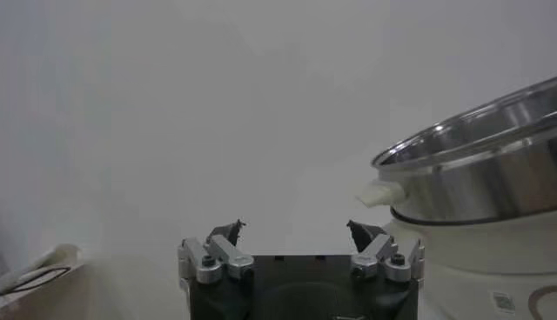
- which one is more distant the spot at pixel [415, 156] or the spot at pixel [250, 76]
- It's the spot at pixel [250, 76].
